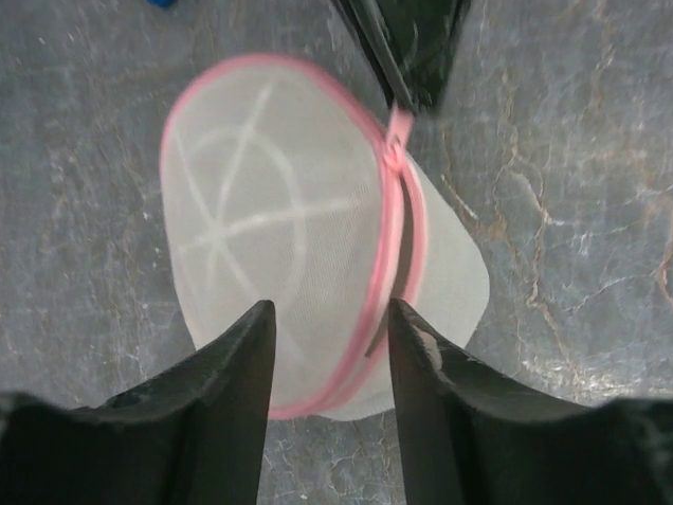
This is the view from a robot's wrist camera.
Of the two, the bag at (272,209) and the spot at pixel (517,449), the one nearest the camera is the spot at pixel (517,449).
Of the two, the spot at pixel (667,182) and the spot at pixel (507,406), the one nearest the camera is the spot at pixel (507,406).
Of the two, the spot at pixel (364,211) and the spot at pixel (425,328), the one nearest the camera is the spot at pixel (425,328).
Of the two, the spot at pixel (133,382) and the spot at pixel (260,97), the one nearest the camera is the spot at pixel (260,97).
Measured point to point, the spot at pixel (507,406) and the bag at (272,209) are 0.129 m apart.
